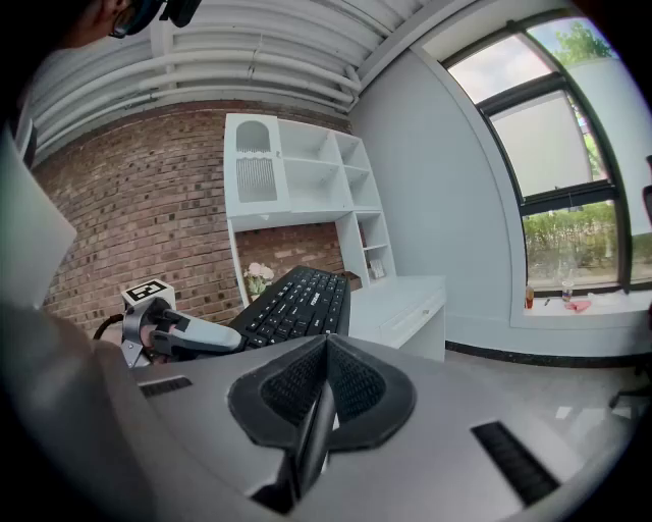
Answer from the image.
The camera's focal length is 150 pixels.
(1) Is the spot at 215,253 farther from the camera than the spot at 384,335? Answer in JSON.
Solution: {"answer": true}
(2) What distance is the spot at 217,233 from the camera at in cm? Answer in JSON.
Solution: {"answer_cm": 84.2}
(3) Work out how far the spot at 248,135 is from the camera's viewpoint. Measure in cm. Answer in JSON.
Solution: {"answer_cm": 66.2}
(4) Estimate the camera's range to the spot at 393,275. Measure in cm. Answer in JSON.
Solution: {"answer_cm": 111.6}
